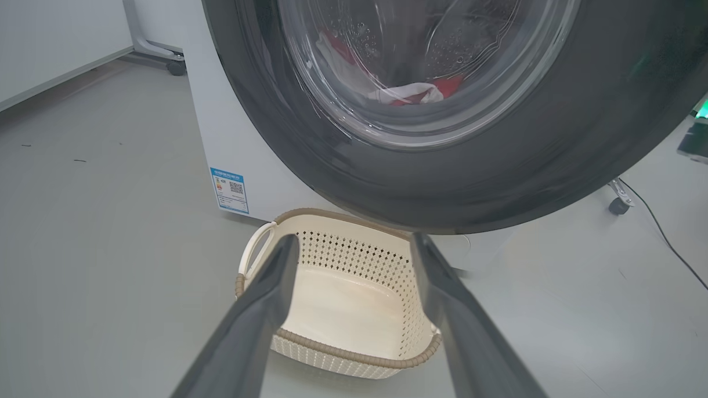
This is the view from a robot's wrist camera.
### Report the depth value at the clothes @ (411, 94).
Approximately 40.4 cm.

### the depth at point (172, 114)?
That's 73.2 cm.

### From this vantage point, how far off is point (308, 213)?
Point (308, 213) sits about 49.5 cm away.

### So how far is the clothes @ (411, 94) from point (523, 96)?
That's roughly 14.0 cm.

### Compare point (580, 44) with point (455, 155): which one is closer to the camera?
The nearer one is point (580, 44).

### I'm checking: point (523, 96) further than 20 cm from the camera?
Yep

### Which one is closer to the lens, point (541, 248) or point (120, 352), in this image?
Point (120, 352), I think.

